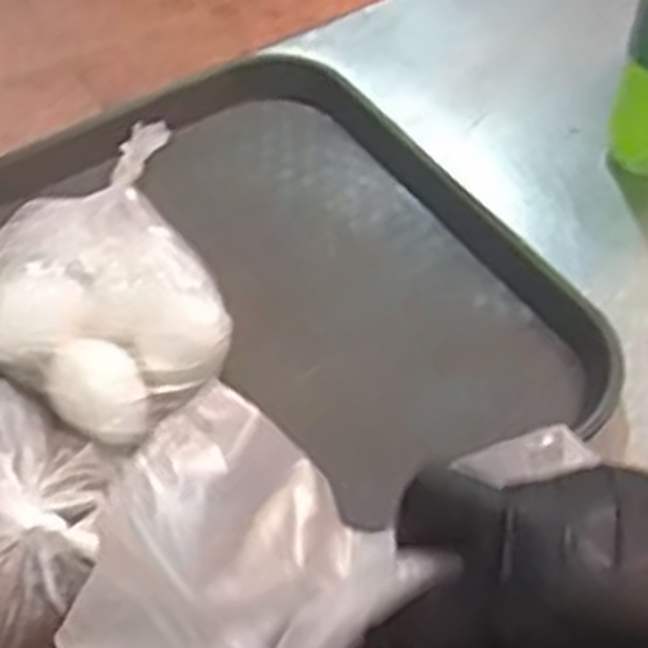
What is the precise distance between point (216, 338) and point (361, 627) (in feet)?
0.79

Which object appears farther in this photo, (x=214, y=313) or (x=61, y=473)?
(x=214, y=313)

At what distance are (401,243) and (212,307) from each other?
0.14m

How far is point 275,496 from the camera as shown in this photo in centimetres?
36.0

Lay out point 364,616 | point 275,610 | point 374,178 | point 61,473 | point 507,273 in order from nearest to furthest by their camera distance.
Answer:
point 364,616, point 275,610, point 61,473, point 507,273, point 374,178

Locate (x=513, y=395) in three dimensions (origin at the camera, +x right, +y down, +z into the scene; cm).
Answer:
(9.5, 3.6, 54.3)

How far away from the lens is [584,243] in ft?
2.02

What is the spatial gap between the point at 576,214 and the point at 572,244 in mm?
24

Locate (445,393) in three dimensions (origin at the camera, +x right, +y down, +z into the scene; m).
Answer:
(0.063, 0.036, 0.563)

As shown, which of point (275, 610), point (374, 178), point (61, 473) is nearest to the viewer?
point (275, 610)

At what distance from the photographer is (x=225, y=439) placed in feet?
1.17

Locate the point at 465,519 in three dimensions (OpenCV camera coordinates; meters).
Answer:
(0.042, 0.057, 0.316)

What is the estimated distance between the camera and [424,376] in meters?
0.57

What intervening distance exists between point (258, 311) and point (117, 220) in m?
0.11

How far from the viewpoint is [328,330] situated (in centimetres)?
59.9

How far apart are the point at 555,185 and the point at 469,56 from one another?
5.37 inches

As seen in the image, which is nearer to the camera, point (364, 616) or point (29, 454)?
point (364, 616)

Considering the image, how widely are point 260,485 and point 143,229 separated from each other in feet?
0.69

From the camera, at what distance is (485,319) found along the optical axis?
577 millimetres

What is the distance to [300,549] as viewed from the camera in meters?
0.35

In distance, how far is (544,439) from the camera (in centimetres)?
38.8

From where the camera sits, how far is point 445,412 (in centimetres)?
55.7

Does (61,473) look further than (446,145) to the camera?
No
